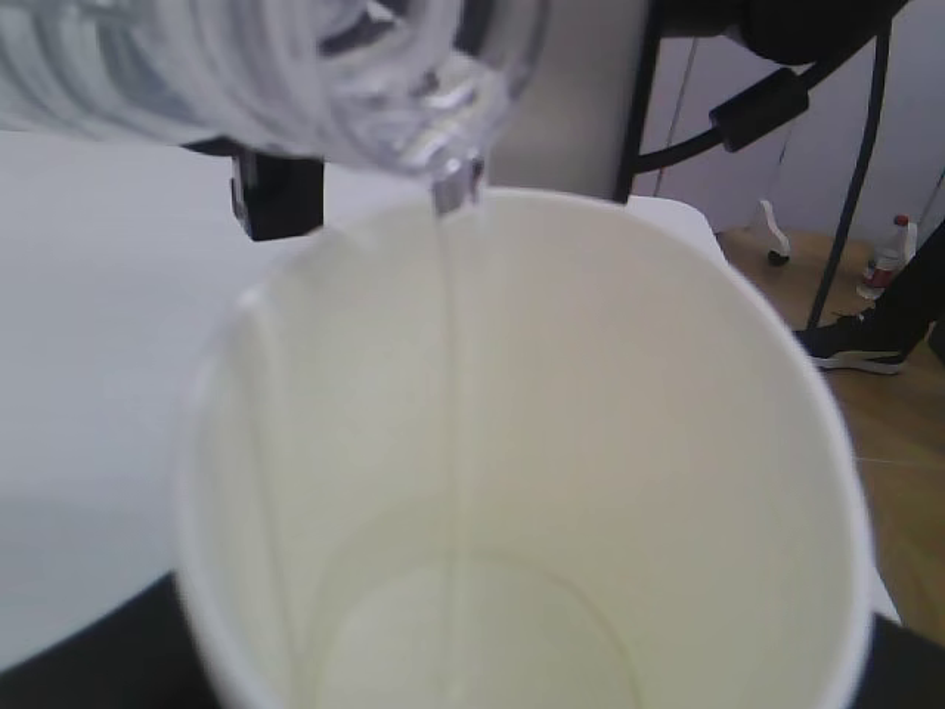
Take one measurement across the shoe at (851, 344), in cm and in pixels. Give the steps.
Physical size ~ 13.8 cm
Edge pixels: (845, 317), (858, 370)
Apparent size = sqrt((858 - 845)**2 + (370 - 317)**2) = 55 px
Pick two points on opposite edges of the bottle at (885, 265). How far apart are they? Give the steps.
Physical size ~ 25.0 cm
Edge pixels: (864, 297), (913, 224)
Apparent size = sqrt((913 - 864)**2 + (297 - 224)**2) = 88 px
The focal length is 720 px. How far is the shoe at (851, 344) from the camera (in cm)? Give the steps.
Depth = focal length * physical size / apparent size = 720 * 13.8 / 55 = 180.7 cm
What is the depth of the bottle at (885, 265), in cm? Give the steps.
Depth = focal length * physical size / apparent size = 720 * 25.0 / 88 = 204.5 cm
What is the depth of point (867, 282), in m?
2.20
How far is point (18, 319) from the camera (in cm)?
35.8
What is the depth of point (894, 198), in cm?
228.0
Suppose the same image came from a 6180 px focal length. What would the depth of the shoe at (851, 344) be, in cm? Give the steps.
Depth = focal length * physical size / apparent size = 6180 * 13.8 / 55 = 1550.6 cm
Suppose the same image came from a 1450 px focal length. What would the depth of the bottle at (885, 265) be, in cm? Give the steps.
Depth = focal length * physical size / apparent size = 1450 * 25.0 / 88 = 411.9 cm
